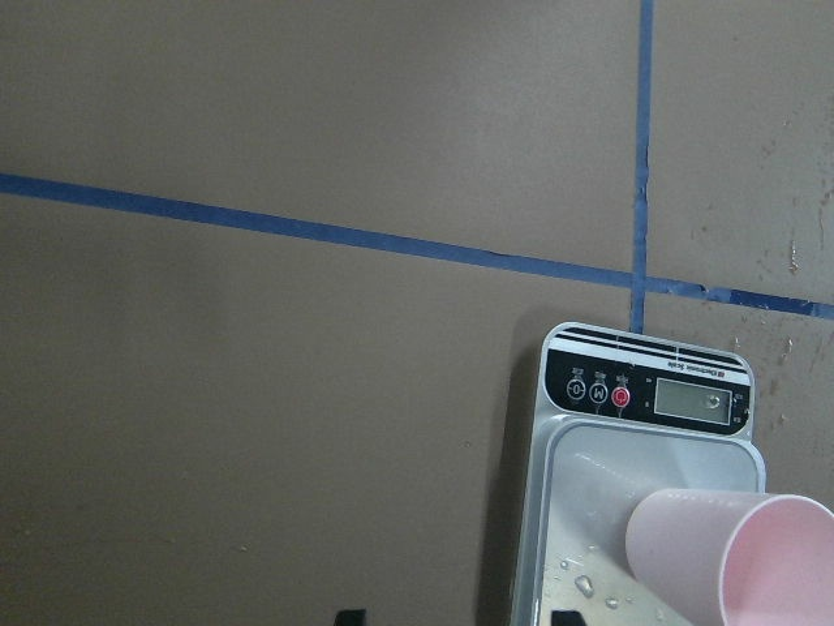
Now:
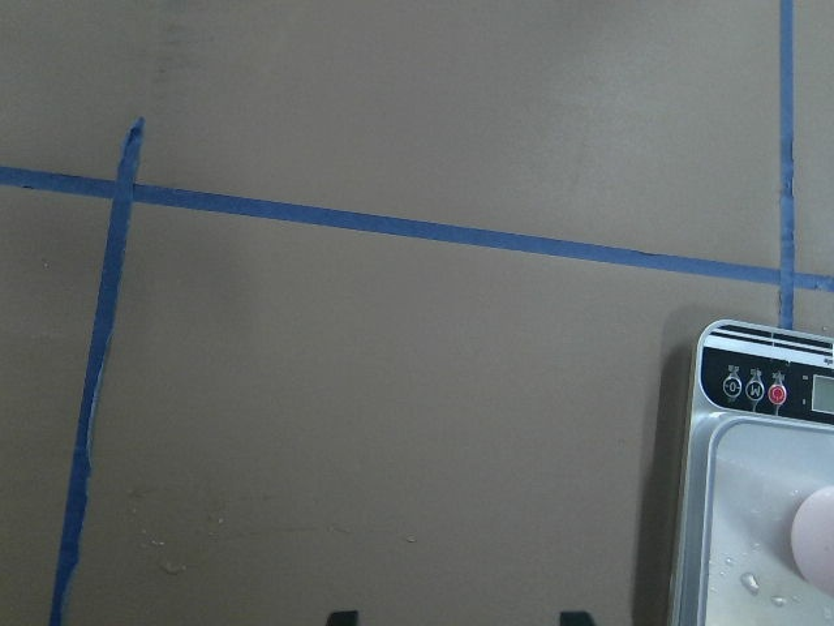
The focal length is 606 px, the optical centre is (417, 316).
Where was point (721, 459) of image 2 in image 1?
[559, 462]
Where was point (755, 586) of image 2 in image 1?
[589, 589]
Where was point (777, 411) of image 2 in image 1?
[620, 413]
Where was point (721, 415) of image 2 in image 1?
[564, 418]
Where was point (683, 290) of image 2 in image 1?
[535, 291]
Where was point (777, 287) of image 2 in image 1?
[628, 290]
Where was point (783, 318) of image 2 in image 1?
[634, 321]
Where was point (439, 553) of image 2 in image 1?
[271, 562]
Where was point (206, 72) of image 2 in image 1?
[23, 44]
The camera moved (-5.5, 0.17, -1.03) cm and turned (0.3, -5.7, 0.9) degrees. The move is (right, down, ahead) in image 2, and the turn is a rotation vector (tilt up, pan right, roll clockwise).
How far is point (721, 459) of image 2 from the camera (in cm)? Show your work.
Same point in image 1: (559, 462)
Lens distortion: small
With the camera's turn undone = (559, 462) rotated by (-0.3, 5.7, -0.9) degrees = (627, 467)
Shift in x = 627 - 721 = -94 px
Pixels from centre = 627 - 417 = 210 px
Depth = (focal length · move right - pixels from centre · move ahead) / shift = (606 · (-5.5) - 210 · (-1.03)) / (-94) = (-3333 - (-216.3)) / (-94) = -3116.7 / (-94) = 33.2 cm
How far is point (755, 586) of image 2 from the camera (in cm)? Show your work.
Same point in image 1: (589, 589)
Lens distortion: small
With the camera's turn undone = (589, 589) rotated by (-0.3, 5.7, -0.9) degrees = (661, 599)
Shift in x = 661 - 755 = -94 px
Pixels from centre = 661 - 417 = 244 px
Depth = (focal length · move right - pixels from centre · move ahead) / shift = (606 · (-5.5) - 244 · (-1.03)) / (-94) = (-3333 - (-251.32)) / (-94) = -3081.68 / (-94) = 32.8 cm
